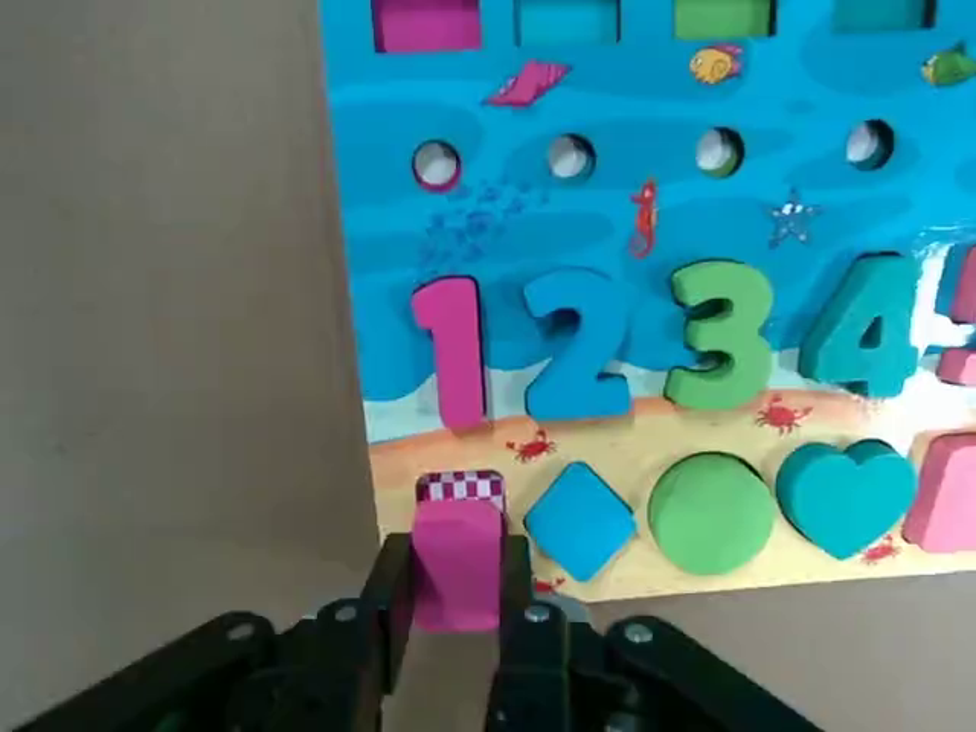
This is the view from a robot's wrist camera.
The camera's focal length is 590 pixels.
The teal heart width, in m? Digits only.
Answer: 0.037
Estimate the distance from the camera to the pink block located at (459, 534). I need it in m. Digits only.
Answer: 0.147
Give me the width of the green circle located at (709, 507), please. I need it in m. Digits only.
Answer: 0.035
